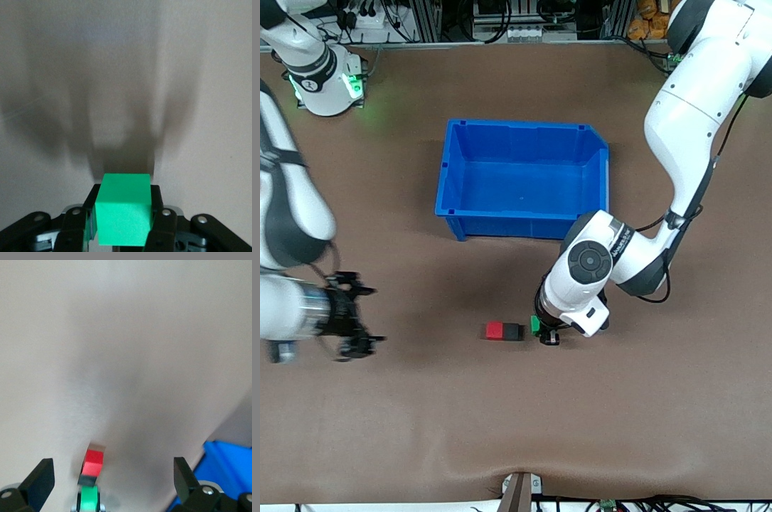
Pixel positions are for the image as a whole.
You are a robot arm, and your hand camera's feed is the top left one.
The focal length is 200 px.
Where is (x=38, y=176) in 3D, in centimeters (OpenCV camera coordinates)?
(-7.3, 4.2, 17.4)

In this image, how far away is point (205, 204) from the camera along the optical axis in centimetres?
18.3

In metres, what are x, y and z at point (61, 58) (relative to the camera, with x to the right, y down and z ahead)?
(-0.044, -0.046, 0.141)

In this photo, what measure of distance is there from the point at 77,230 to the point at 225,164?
0.435 ft

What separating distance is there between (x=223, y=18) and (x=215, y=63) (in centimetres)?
2.8

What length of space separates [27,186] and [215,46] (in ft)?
0.608

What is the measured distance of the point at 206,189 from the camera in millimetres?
178

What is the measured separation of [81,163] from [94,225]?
0.176ft

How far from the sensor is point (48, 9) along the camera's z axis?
13.1cm

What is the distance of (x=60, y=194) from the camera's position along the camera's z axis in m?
0.181

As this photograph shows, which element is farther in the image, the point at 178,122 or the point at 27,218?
the point at 178,122

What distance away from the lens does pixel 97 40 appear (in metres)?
0.137

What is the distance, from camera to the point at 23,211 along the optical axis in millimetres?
187

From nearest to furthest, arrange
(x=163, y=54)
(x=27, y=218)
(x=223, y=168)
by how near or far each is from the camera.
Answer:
(x=27, y=218), (x=163, y=54), (x=223, y=168)

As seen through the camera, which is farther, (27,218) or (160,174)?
(160,174)

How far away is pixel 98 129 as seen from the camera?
15.9 centimetres

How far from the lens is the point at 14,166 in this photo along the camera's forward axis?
171mm

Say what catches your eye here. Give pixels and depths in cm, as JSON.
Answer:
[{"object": "green cube", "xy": [124, 215], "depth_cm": 12.8}]
